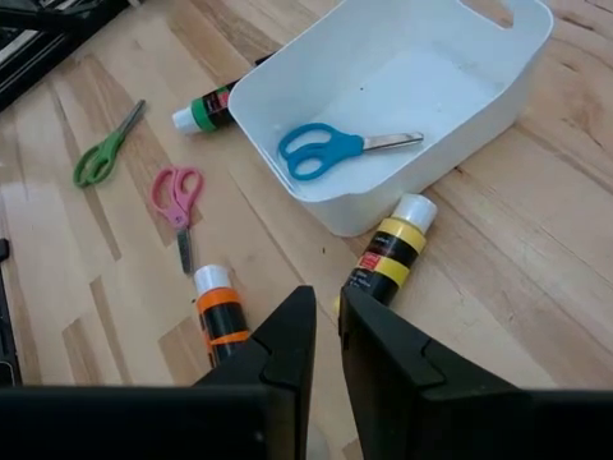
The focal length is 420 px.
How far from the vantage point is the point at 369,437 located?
0.268 feet

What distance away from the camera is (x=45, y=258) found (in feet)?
1.427

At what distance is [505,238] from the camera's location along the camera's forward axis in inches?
11.50

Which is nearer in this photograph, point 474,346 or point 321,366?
point 474,346

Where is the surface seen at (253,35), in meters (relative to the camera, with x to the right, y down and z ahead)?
(-0.061, -0.222, 0.471)

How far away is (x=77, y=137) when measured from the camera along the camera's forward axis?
504 millimetres

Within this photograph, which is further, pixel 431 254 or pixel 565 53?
pixel 565 53

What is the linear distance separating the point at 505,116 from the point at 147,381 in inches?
13.55

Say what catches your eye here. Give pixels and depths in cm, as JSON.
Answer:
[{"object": "orange bottle", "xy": [219, 313], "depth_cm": 30.4}, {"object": "yellow bottle", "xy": [393, 249], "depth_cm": 28.0}]

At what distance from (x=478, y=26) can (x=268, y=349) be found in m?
0.330

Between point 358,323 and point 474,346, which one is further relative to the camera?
point 474,346

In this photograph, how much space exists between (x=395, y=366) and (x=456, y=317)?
0.236 m

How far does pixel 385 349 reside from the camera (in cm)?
7.0

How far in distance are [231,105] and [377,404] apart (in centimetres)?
28.0

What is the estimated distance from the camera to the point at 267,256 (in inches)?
13.67

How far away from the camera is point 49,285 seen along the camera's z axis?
41.7 cm

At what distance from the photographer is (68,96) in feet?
1.800

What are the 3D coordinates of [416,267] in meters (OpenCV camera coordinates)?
(0.079, 0.027, 0.303)
